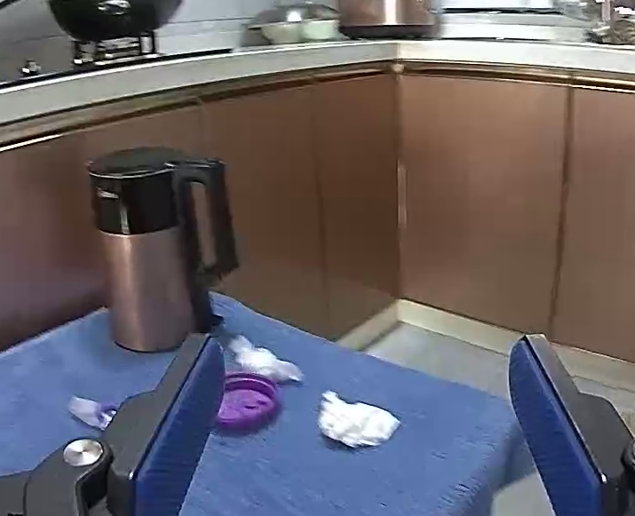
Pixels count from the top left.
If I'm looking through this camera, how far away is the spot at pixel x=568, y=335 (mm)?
1240 millimeters
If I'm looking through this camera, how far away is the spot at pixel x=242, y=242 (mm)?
1076 millimeters
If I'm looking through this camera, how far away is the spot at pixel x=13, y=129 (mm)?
682 millimeters
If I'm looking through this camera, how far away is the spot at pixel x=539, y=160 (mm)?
1143 millimeters
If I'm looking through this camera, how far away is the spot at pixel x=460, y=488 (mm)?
445 millimeters
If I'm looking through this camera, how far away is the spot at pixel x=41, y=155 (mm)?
727 millimeters
